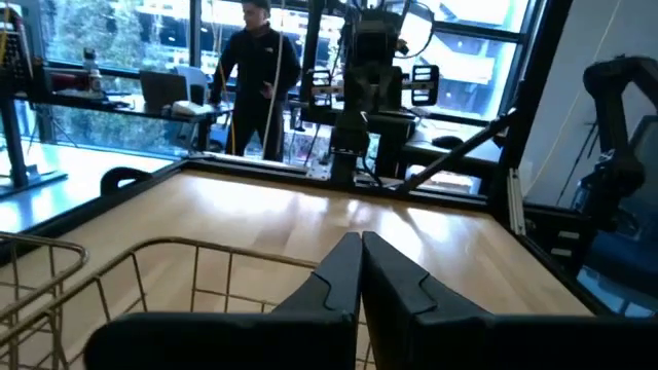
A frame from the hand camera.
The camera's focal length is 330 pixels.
Operator: what depth is the person at <252, 71> at
a) 7.47 m
b) 2.24 m
c) 5.00 m
d) 3.35 m
Robot: b
Operator: Tell me how far into the scene the surface at <302, 246> sits, measured from the camera.
a) 0.89 m
b) 0.51 m
Robot: b
Operator: Give me the depth of the surface at <24, 122>.
a) 5.95 m
b) 3.24 m
c) 10.93 m
Robot: b
Operator: how far away is the surface at <148, 132> from the camera in this shot
a) 3.49 m
b) 7.15 m
Robot: a
